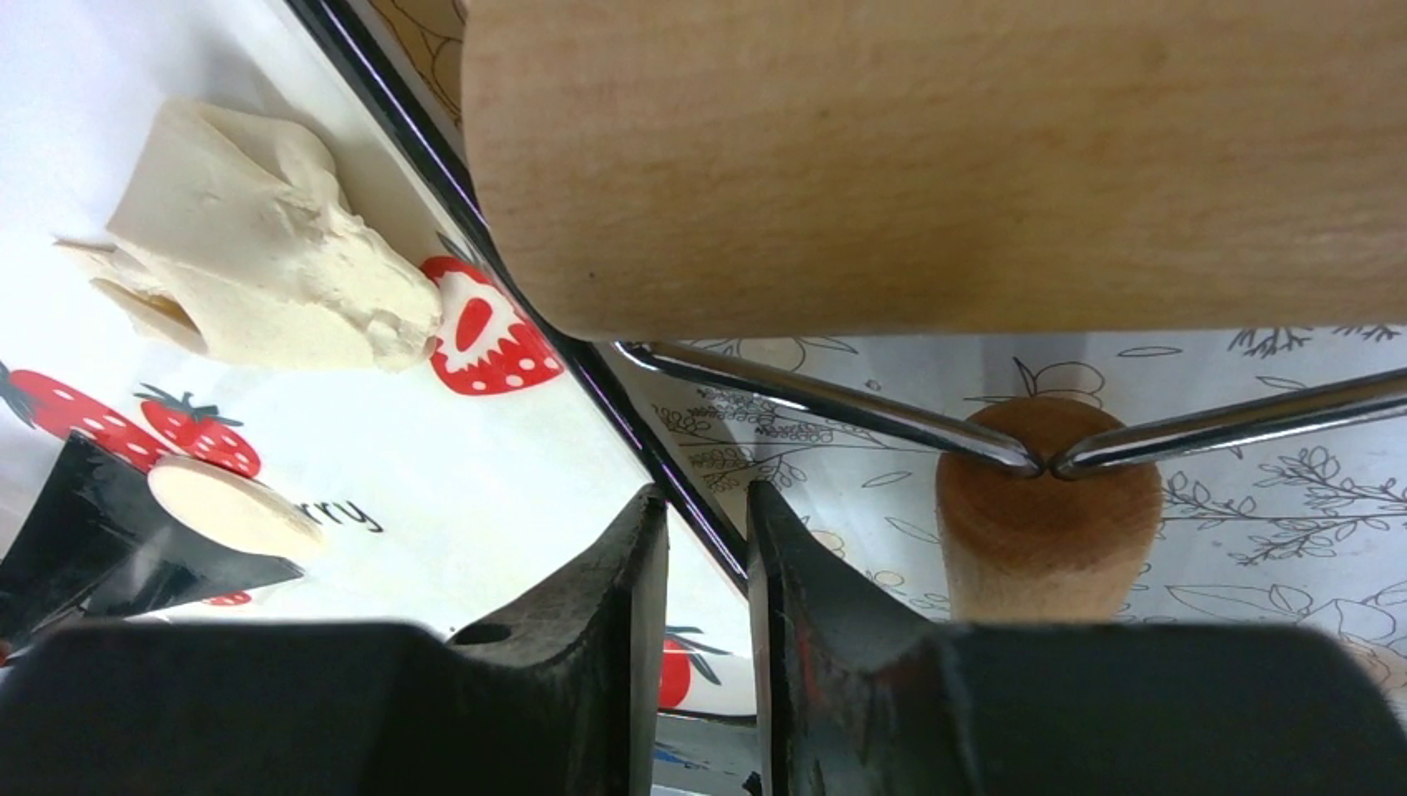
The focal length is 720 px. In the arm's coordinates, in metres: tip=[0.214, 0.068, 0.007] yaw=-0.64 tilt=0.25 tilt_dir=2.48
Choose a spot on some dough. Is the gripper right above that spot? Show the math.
Dough: pixel (231, 509)
Going straight down, the gripper lands at: (706, 494)
Error right in the picture ≈ -0.159 m
Error up in the picture ≈ -0.068 m
Picture right, in the arm's axes = (cos(yaw), sin(yaw)) = (cos(-0.64), sin(-0.64)) = (0.802, -0.597)
Picture up, in the arm's axes = (-sin(yaw), cos(yaw)) = (0.597, 0.802)
Move = error right × picture right + error up × picture up = -0.159 × (0.802, -0.597) + (-0.068) × (0.597, 0.802) = (-0.168, 0.040) m
Target = tip + move = (0.214, 0.068) + (-0.168, 0.040) = (0.046, 0.108) m
Length of the move = √((-0.168)² + 0.040²) = 0.173 m
Lined up (within 0.02 m)? 0.173 ≥ 0.02, so no
